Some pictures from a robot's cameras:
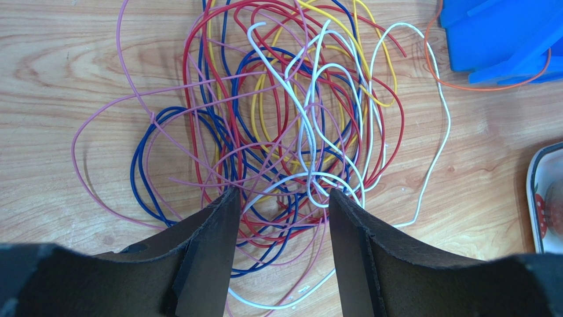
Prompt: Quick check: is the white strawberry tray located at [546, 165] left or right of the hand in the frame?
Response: Right.

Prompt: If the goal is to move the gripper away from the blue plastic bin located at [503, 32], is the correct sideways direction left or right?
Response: Left.

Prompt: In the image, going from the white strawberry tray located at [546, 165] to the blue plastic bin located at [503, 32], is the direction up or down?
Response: Up.

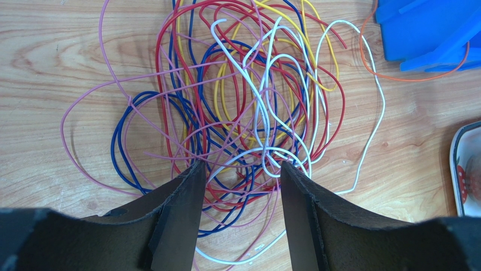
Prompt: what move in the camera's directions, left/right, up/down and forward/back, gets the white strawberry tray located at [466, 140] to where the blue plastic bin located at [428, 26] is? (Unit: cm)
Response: 12.1 centimeters to the left, 10.6 centimeters up, 9.2 centimeters back.

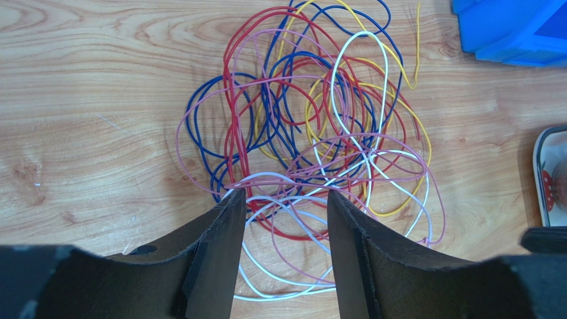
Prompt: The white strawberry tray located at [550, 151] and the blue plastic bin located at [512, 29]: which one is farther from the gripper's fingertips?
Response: The white strawberry tray.

